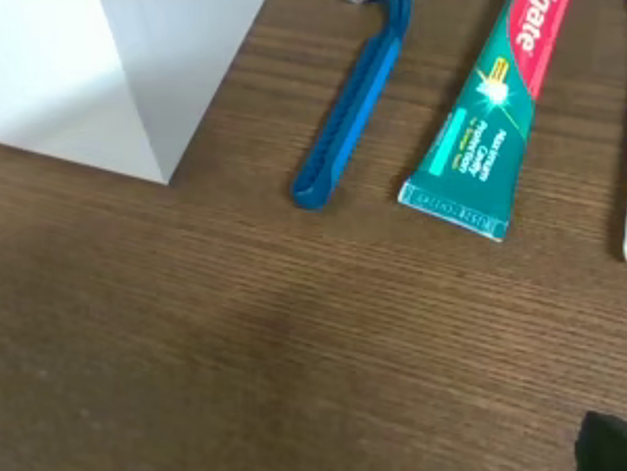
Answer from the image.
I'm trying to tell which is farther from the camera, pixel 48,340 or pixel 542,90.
Pixel 542,90.

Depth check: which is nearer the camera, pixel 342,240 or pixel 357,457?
Pixel 357,457.

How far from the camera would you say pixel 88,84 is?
20.9cm.

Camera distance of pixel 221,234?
23.8cm.

